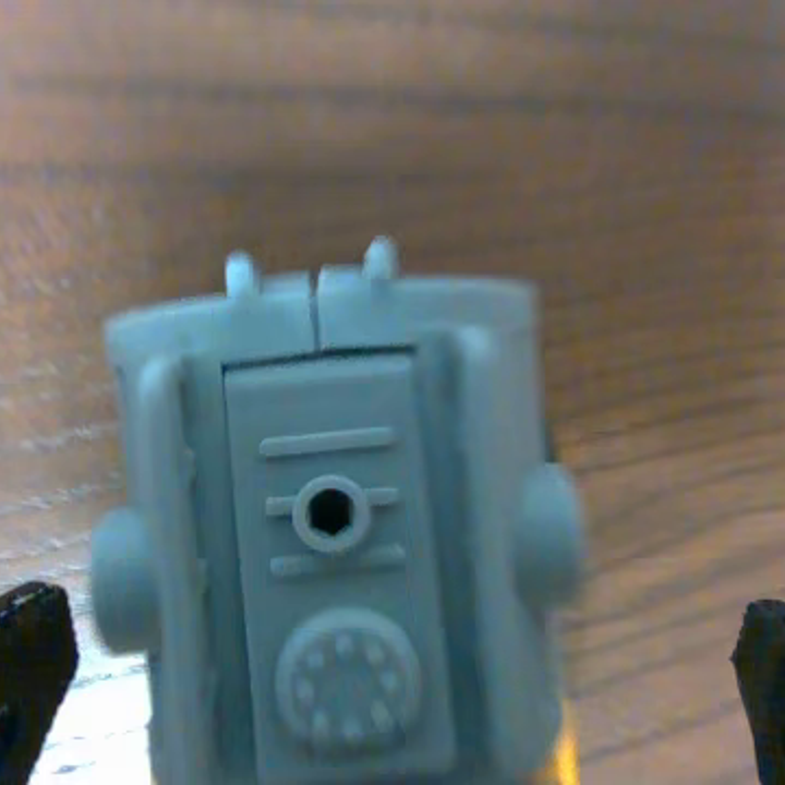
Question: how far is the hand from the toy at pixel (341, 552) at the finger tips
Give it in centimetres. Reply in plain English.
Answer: Measured at the fingertips, my distance to the toy at pixel (341, 552) is 3.8 centimetres.

